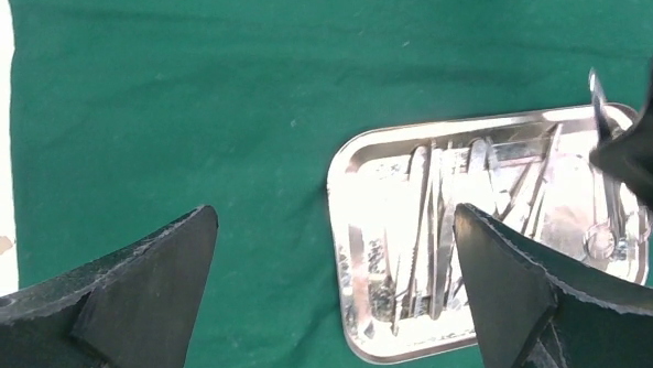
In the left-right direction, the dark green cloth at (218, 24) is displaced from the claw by 7.7 cm left.
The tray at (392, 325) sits 19.7 cm from the gripper's fingertips.
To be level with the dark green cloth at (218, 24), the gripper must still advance 14.6 cm.
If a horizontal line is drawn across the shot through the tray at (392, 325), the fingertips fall above it.
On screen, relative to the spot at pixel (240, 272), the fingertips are higher.
